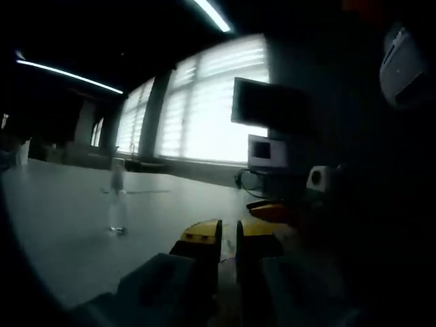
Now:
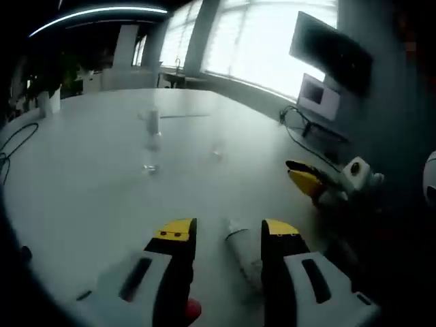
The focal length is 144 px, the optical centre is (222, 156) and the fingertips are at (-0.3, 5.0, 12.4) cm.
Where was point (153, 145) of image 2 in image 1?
[119, 202]
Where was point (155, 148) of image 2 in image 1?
[121, 207]
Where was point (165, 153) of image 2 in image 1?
[130, 219]
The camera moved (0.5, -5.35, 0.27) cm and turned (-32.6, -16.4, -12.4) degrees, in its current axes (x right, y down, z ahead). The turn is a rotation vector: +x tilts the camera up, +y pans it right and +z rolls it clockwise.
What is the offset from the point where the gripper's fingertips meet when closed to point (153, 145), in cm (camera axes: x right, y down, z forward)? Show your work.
Match in image 1: (119, 202)
Lens distortion: too large to triangulate
Depth by eye ≈ 21.3 cm
Right of the camera ≈ -11.0 cm
Down from the camera ≈ -1.7 cm
Offset = (right, down, depth) − fingertips = (-11.0, -1.7, 21.3) − (-0.3, 5.0, 12.4) = (-10.7, -6.7, 8.9) cm
If I closed now, would that point be between the fingertips? no
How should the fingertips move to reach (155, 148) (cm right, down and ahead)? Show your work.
Match in image 1: (121, 207)
Lens distortion: too large to triangulate
Depth by eye ≈ 21.8 cm
Right of the camera ≈ -10.9 cm
Down from the camera ≈ -1.3 cm
Offset = (right, down, depth) − fingertips = (-10.9, -1.3, 21.8) − (-0.3, 5.0, 12.4) = (-10.6, -6.3, 9.4) cm
If I closed now, would that point be between the fingertips? no
